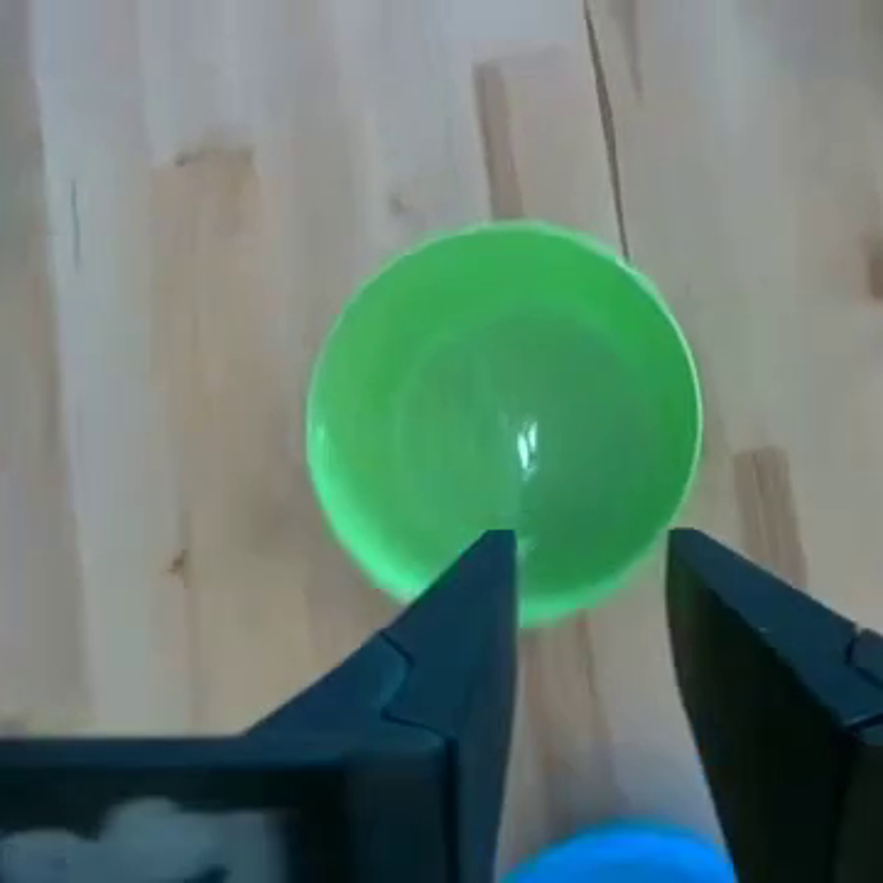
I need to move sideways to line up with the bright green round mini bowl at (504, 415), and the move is 21 millimeters left.
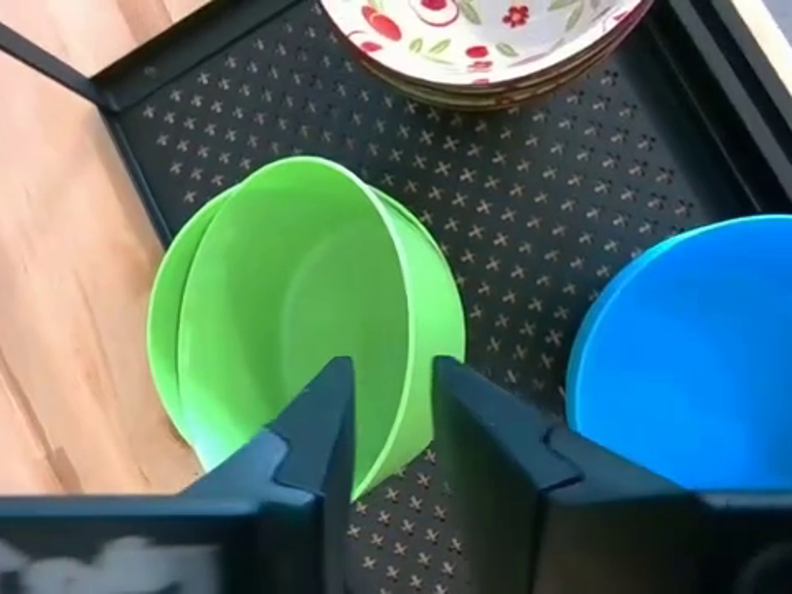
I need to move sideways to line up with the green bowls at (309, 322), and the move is 30 millimeters left.
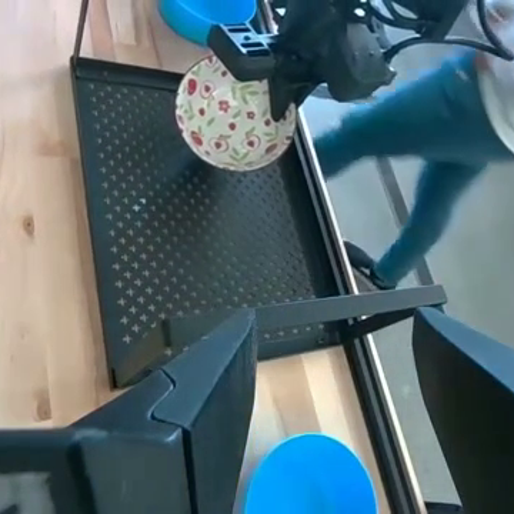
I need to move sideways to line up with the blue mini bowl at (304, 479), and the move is 9 millimeters left.
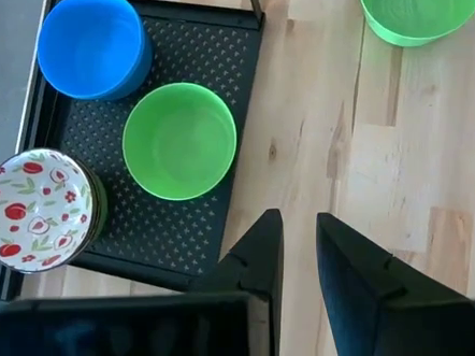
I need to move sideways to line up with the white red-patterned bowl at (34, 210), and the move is 268 millimeters left.
